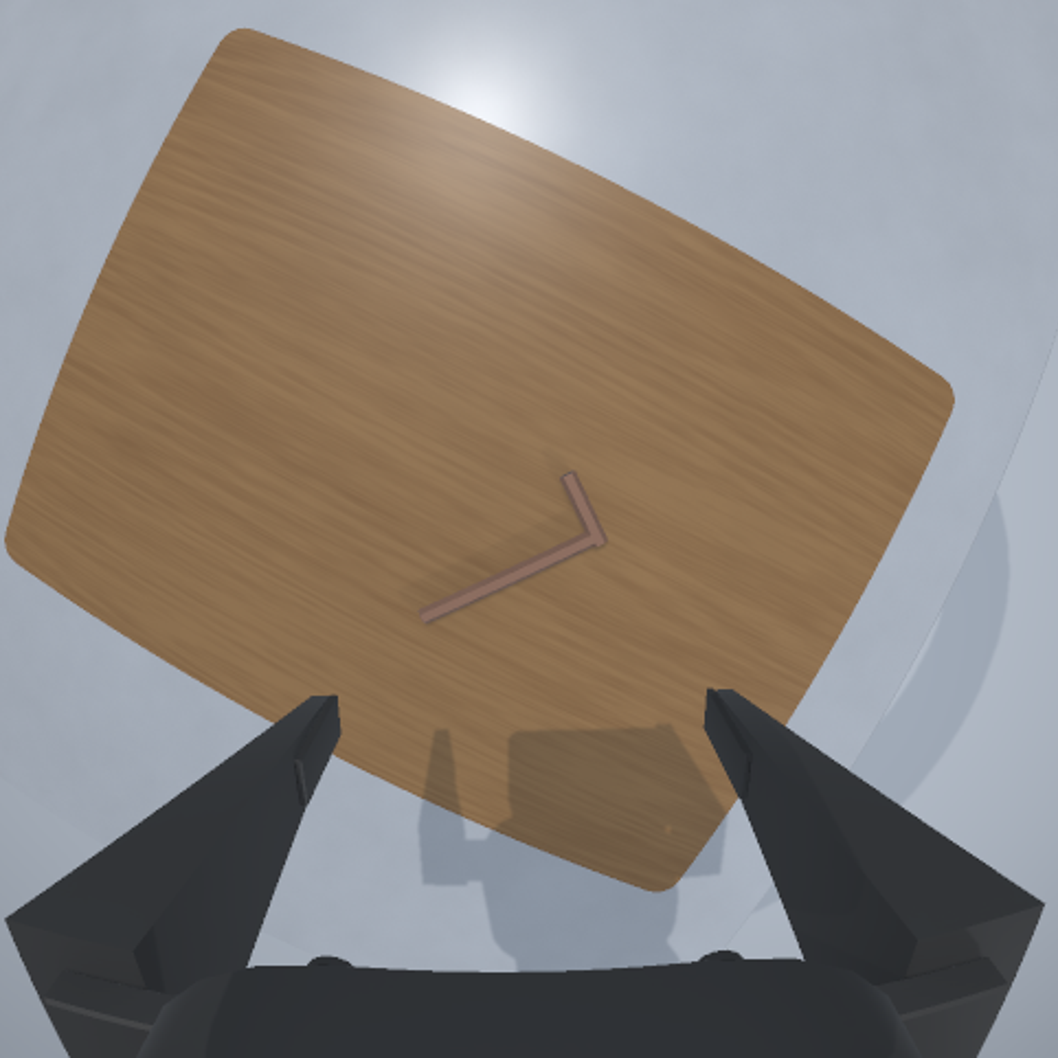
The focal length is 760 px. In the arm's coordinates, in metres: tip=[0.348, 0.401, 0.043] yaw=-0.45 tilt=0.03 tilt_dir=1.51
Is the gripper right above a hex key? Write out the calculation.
Hex key: at (534, 563)
Where the gripper would land: (524, 570)
Gap right in the picture ≈ 0.004 m
Gap up in the picture ≈ 0.003 m
Picture right, in the arm's axes = (cos(yaw), sin(yaw)) = (cos(-0.45), sin(-0.45)) = (0.900, -0.435)
Picture up, in the arm's axes = (-sin(yaw), cos(yaw)) = (0.435, 0.900)
Move = gap right · picture right + gap up · picture up = 0.004 · (0.900, -0.435) + 0.003 · (0.435, 0.900) = (0.005, 0.001) m
New position = tip + move = (0.348, 0.401) + (0.005, 0.001) = (0.353, 0.402) m
Distance to move = √(0.005² + 0.001²) = 0.005 m
Lined up (within 0.02 m)? 0.005 < 0.02, so yes
